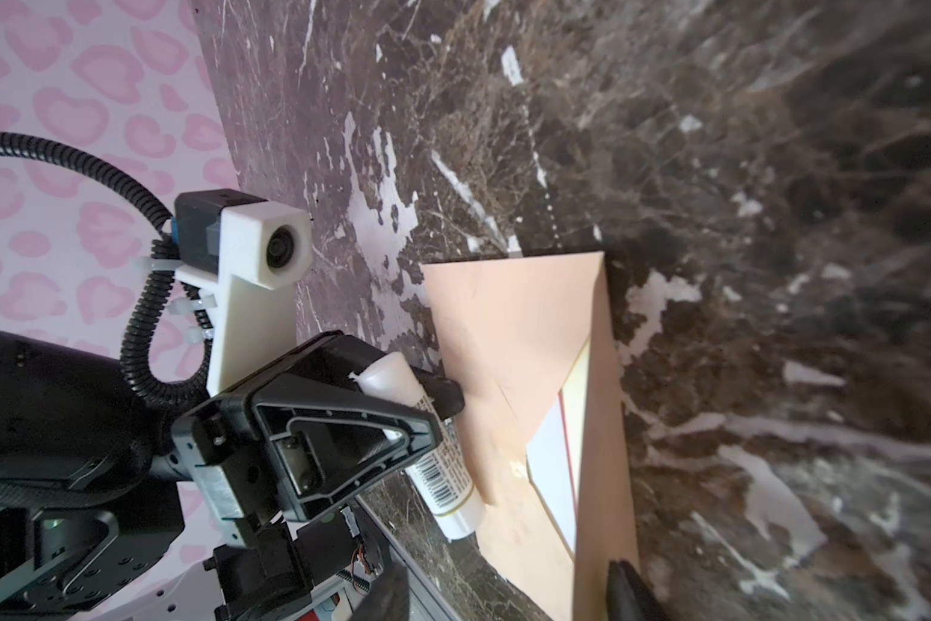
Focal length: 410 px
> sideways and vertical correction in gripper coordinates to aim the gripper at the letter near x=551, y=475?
Right 0.020 m / down 0.037 m.
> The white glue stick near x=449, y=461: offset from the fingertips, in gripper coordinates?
Left 0.024 m / down 0.056 m / forward 0.082 m.
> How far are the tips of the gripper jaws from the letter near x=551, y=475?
0.069 m.
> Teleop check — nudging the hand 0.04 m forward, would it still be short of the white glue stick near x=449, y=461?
Yep.
